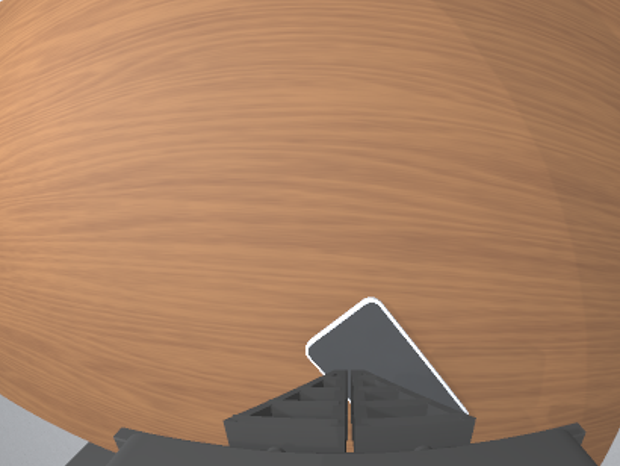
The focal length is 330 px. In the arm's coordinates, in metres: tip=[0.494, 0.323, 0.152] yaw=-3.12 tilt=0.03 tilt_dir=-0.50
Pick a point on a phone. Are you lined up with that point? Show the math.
Phone: pixel (378, 353)
Where the gripper would land: (352, 300)
Error right in the image ≈ 0.019 m
Error up in the image ≈ -0.038 m
Image right, in the arm's axes = (cos(yaw), sin(yaw)) = (cos(-3.12), sin(-3.12)) = (-1.000, -0.022)
Image up, in the arm's axes = (-sin(yaw), cos(yaw)) = (0.022, -1.000)
Move = error right · image right + error up · image up = 0.019 · (-1.000, -0.022) + (-0.038) · (0.022, -1.000) = (-0.020, 0.038) m
Target = tip + move = (0.494, 0.323) + (-0.020, 0.038) = (0.474, 0.361) m
Distance to move = √((-0.020)² + 0.038²) = 0.043 m
Lined up (within 0.02 m)? 0.043 ≥ 0.02, so no
